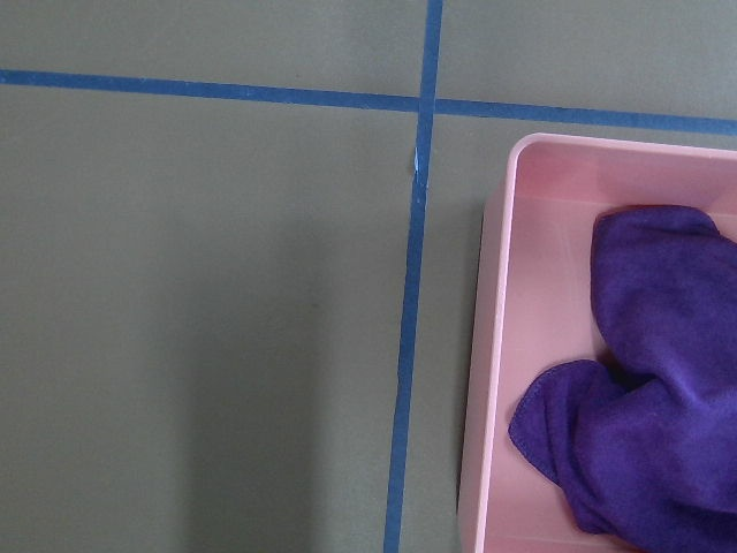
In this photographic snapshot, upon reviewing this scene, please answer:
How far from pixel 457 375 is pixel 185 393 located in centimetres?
17.9

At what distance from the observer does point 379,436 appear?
34.9cm

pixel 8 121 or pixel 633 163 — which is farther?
pixel 8 121

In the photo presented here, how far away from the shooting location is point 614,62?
1.148 feet

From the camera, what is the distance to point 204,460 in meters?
0.351

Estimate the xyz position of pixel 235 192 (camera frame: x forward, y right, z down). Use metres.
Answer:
(0.353, -0.089, -0.054)

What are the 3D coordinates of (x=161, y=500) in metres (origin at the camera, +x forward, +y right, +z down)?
(0.352, -0.138, 0.149)

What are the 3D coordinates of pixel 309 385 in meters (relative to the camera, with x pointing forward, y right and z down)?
(0.350, -0.040, 0.073)

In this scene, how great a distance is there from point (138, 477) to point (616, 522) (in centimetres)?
30.4

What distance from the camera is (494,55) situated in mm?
352

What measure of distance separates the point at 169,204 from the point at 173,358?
0.102 m

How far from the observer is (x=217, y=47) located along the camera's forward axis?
355 mm

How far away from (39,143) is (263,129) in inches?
5.94

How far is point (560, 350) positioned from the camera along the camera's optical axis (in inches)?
13.54

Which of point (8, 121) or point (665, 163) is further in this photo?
point (8, 121)

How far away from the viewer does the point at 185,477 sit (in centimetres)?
35.1

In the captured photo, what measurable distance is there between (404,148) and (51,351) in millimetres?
272

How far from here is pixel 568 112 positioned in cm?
35.0

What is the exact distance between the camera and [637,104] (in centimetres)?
34.9

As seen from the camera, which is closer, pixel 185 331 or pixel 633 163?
pixel 633 163

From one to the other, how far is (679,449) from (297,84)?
12.52 inches
